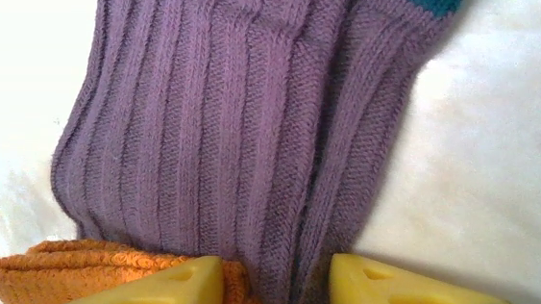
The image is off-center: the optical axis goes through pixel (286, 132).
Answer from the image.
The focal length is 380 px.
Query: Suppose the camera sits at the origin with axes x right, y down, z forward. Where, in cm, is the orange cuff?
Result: [-6.1, 3.7, 9.9]
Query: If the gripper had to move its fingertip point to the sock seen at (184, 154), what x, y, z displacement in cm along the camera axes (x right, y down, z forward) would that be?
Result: [-2.7, -2.9, 0.7]
